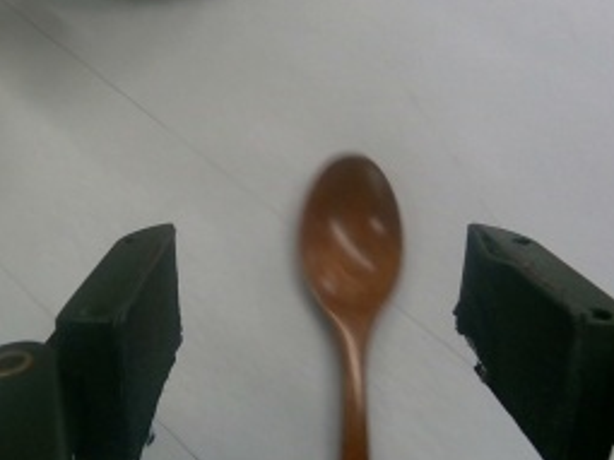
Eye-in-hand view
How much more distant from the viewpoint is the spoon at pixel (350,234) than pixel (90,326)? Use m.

approximately 0.143m

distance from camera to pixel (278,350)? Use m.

approximately 0.206m

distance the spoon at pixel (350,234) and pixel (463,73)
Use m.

approximately 0.105m

